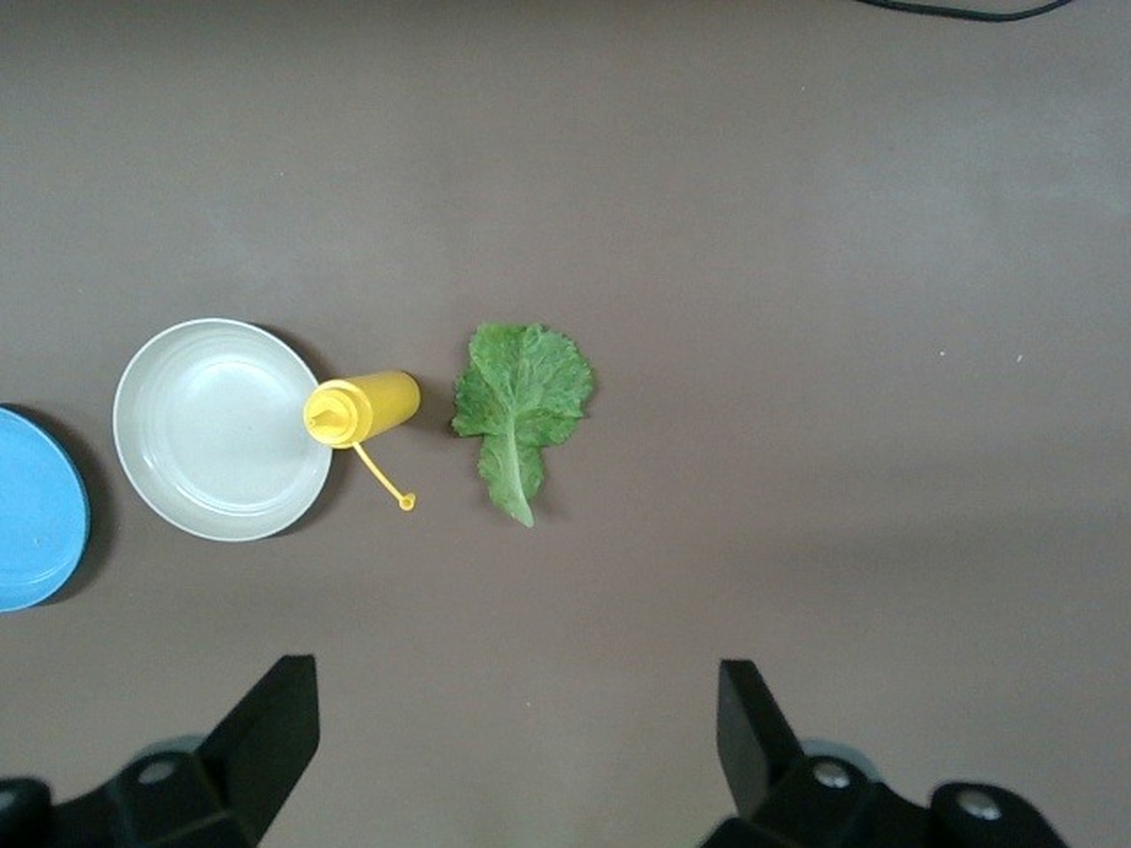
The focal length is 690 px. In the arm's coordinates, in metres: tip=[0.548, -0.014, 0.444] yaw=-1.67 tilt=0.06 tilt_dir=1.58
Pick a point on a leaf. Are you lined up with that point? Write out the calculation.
Leaf: at (523, 389)
Spot straight below the gripper: (583, 433)
Error right in the picture ≈ -0.049 m
Error up in the picture ≈ 0.040 m
Picture right, in the arm's axes = (cos(yaw), sin(yaw)) = (cos(-1.67), sin(-1.67)) = (-0.099, -0.995)
Picture up, in the arm's axes = (-sin(yaw), cos(yaw)) = (0.995, -0.099)
Move = error right × picture right + error up × picture up = -0.049 × (-0.099, -0.995) + 0.040 × (0.995, -0.099) = (0.045, 0.045) m
Target = tip + move = (0.548, -0.014) + (0.045, 0.045) = (0.593, 0.031) m
Length of the move = √(0.045² + 0.045²) = 0.064 m
Lined up (within 0.02 m)? 0.064 ≥ 0.02, so no
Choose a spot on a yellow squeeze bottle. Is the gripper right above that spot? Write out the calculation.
Yellow squeeze bottle: at (350, 410)
Spot straight below the gripper: (583, 433)
Error right in the picture ≈ -0.150 m
Error up in the picture ≈ 0.035 m
Picture right, in the arm's axes = (cos(yaw), sin(yaw)) = (cos(-1.67), sin(-1.67)) = (-0.099, -0.995)
Picture up, in the arm's axes = (-sin(yaw), cos(yaw)) = (0.995, -0.099)
Move = error right × picture right + error up × picture up = -0.150 × (-0.099, -0.995) + 0.035 × (0.995, -0.099) = (0.050, 0.146) m
Target = tip + move = (0.548, -0.014) + (0.050, 0.146) = (0.598, 0.132) m
Length of the move = √(0.050² + 0.146²) = 0.154 m
Lined up (within 0.02 m)? 0.154 ≥ 0.02, so no
